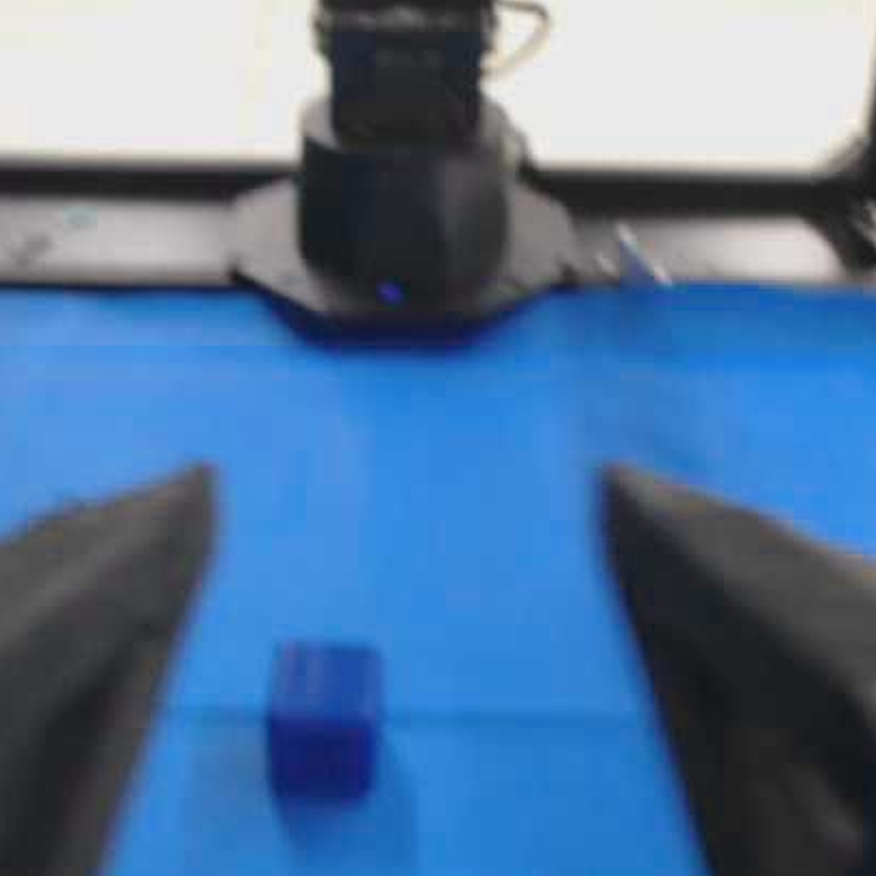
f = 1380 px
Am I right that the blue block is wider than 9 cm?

nope

